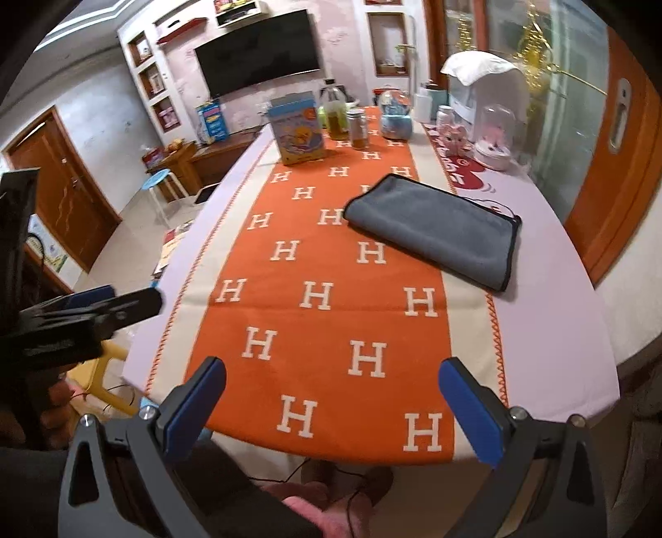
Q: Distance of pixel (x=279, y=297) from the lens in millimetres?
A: 379
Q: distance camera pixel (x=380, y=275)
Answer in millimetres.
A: 373
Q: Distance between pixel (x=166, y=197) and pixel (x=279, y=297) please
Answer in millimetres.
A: 2769
